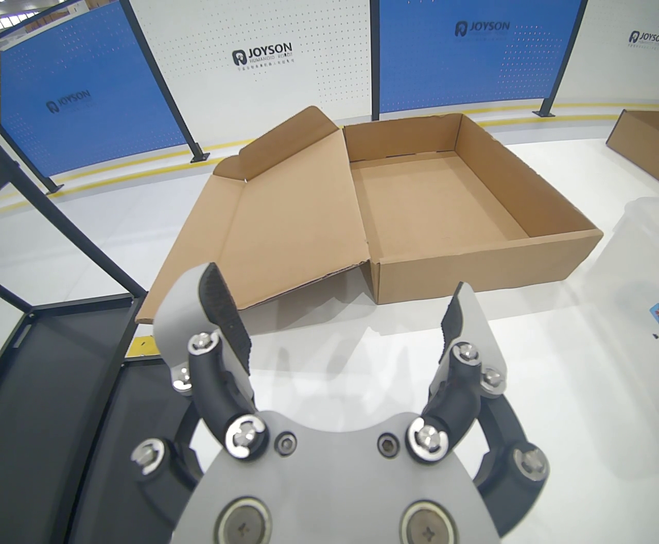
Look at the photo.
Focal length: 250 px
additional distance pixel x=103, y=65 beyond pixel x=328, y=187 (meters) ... 0.95
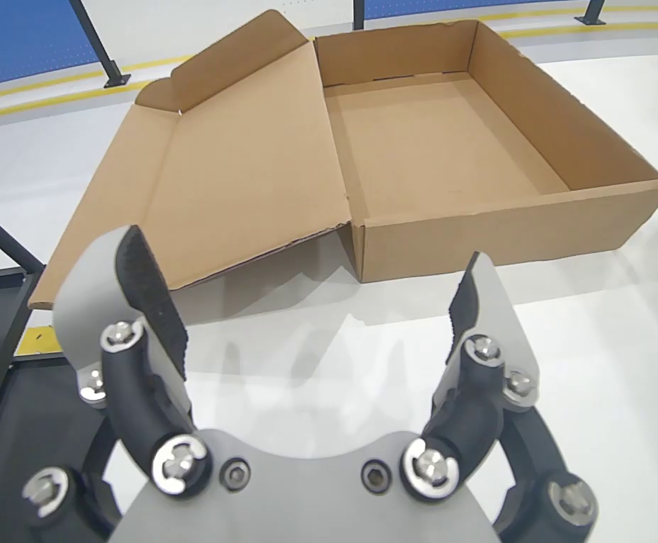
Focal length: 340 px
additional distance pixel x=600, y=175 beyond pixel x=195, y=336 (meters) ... 0.05
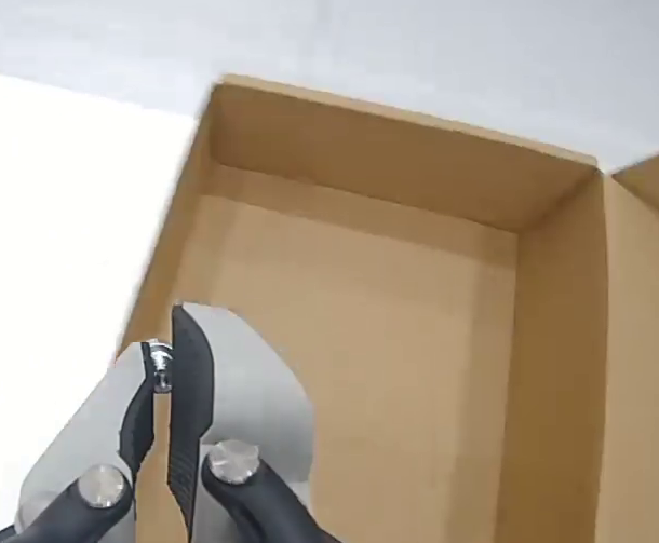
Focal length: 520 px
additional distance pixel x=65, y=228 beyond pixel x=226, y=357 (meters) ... 0.21
